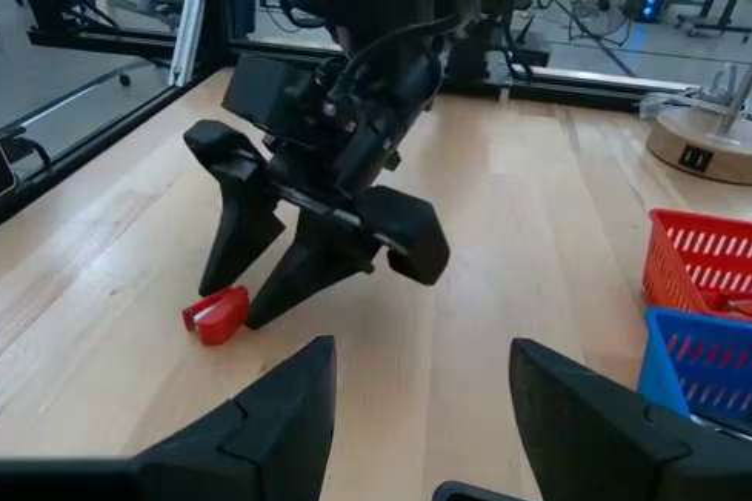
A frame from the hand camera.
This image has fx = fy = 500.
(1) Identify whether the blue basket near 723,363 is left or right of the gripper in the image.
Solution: Right
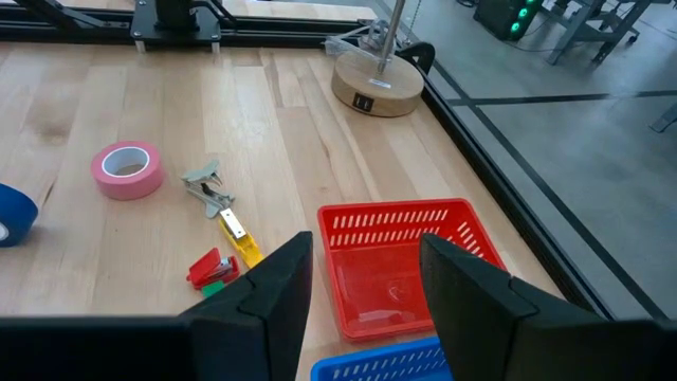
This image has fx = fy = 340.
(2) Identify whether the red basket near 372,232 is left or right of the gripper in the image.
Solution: Right
